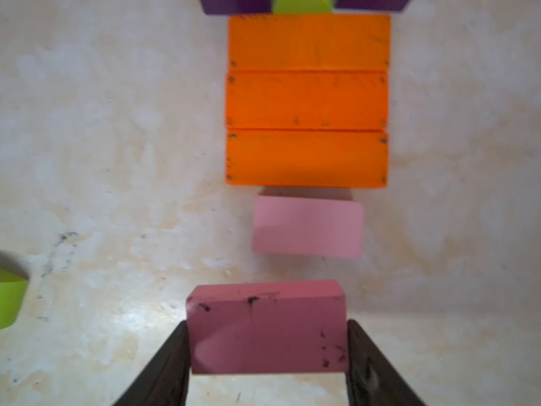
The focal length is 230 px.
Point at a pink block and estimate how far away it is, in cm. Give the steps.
Position in the image: (258, 327)
Edge pixels: (188, 330), (346, 325)
Span in pixels = √((346 - 188)² + (330 - 325)²) = 158 px
Real span ≈ 6.0 cm
Distance from the camera = focal length · real span / span in pixels = 230 · 6.0 / 158 = 8.7 cm
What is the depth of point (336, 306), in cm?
8.6
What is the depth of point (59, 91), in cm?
15.0
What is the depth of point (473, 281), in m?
0.141
